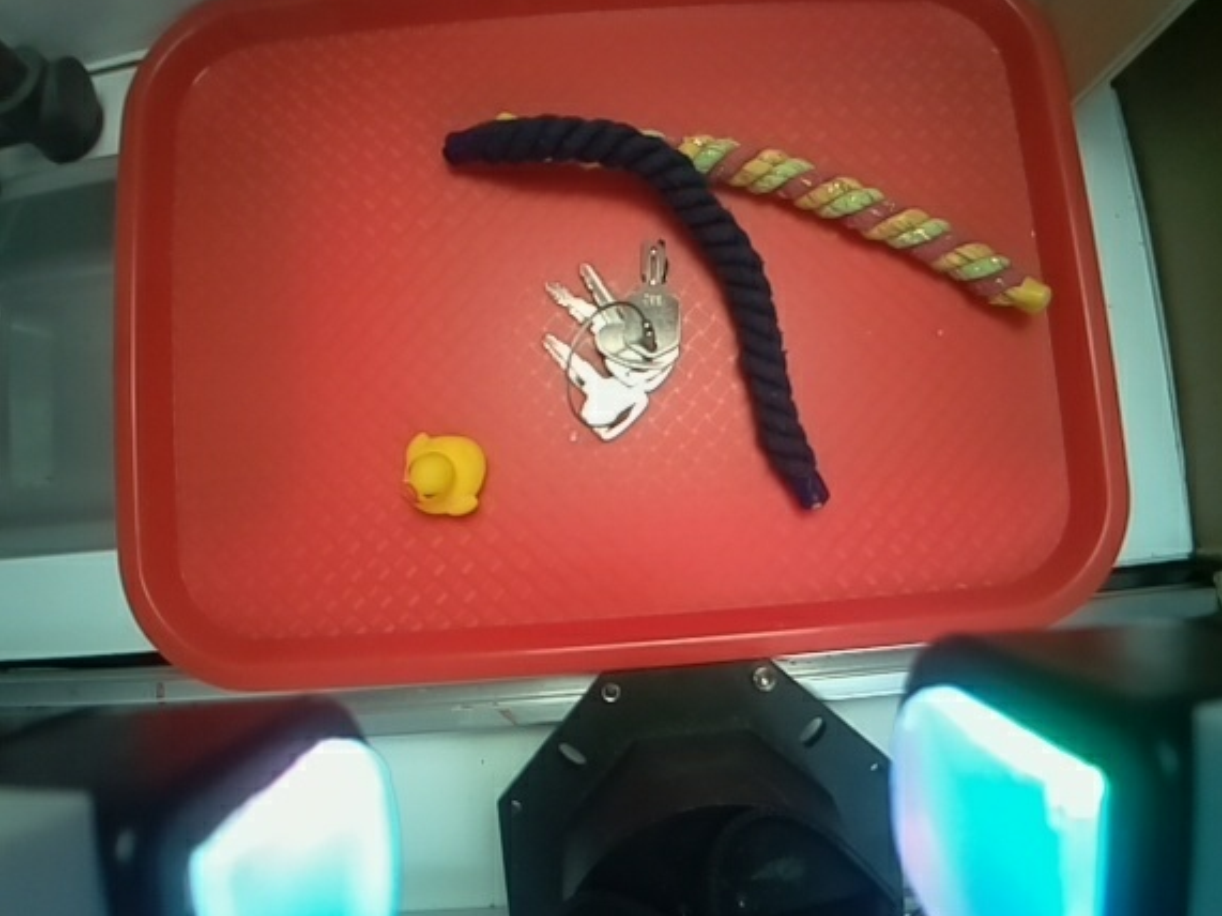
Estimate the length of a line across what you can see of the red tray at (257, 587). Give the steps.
True size: about 39.9 cm
Edge pixels: (117, 344), (1099, 281)
Size in pixels = sqrt((1099 - 117)^2 + (344 - 281)^2) = 984 px
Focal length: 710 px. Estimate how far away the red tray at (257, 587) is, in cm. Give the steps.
Distance from the camera = focal length * true size / size in pixels = 710 * 39.9 / 984 = 28.8 cm
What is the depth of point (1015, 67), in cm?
29.8
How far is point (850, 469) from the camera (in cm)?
28.7
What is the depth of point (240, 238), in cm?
28.5
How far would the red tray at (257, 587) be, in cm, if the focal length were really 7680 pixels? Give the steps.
Distance from the camera = focal length * true size / size in pixels = 7680 * 39.9 / 984 = 311.4 cm
